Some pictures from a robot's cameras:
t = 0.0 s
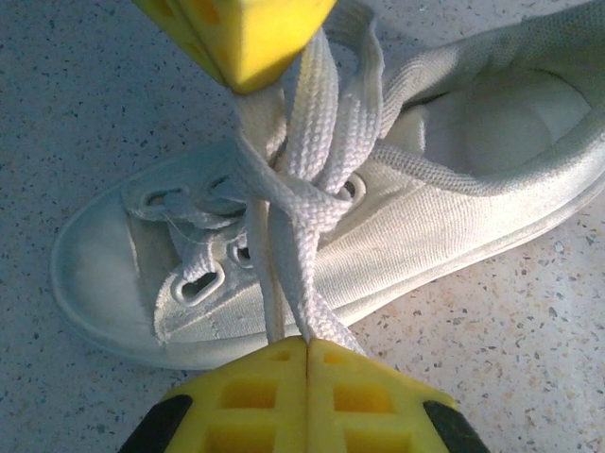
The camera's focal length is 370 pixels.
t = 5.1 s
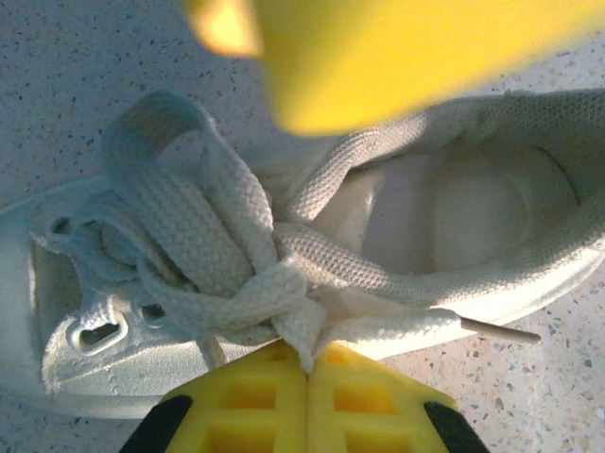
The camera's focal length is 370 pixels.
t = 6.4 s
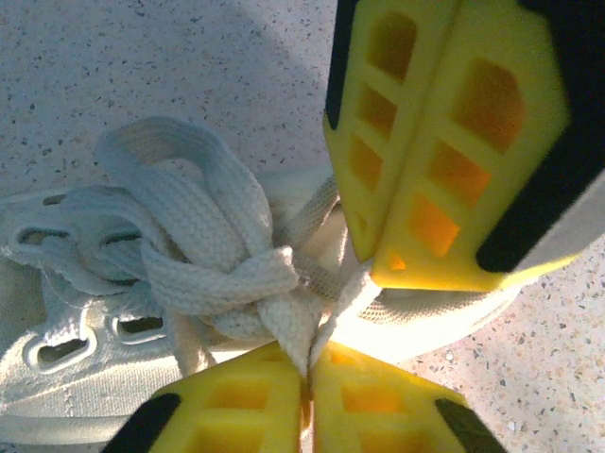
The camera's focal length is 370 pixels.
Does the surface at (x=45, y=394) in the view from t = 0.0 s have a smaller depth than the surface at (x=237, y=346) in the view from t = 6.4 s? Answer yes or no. no
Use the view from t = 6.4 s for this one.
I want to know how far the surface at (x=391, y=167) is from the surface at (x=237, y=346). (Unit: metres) ~0.054 m
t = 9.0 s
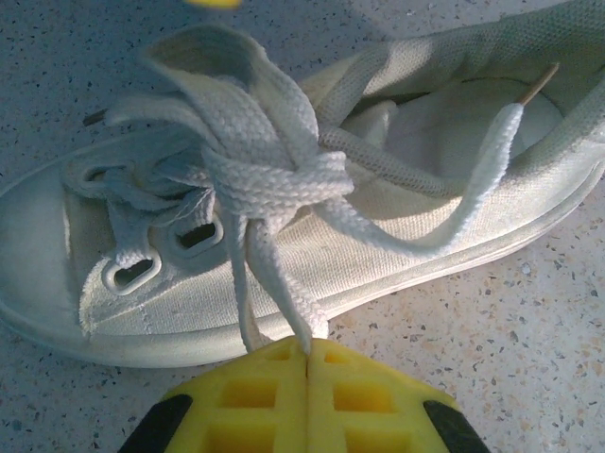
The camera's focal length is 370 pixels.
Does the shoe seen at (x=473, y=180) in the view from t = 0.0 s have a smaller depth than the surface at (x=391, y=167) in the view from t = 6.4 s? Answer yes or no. no
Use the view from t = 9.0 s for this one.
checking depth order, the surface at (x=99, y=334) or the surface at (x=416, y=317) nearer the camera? the surface at (x=99, y=334)
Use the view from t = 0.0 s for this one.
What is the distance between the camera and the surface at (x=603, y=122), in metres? ~0.103 m
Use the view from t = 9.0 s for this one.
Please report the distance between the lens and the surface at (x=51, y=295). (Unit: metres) ~0.128 m
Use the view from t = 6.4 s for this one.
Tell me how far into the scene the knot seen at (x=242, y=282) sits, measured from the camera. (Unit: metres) ~0.071 m
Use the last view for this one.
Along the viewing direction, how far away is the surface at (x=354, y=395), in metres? ~0.072 m
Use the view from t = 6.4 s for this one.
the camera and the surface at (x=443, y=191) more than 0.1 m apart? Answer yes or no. no
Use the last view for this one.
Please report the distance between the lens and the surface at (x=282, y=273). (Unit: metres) ~0.085 m
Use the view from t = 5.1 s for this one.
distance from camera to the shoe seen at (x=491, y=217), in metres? ~0.135 m
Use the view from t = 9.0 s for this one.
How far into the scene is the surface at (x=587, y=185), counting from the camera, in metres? ~0.126 m
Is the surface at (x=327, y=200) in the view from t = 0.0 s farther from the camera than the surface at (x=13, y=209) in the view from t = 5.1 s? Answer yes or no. no
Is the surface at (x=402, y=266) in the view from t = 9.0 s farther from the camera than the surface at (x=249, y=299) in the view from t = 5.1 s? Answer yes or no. yes
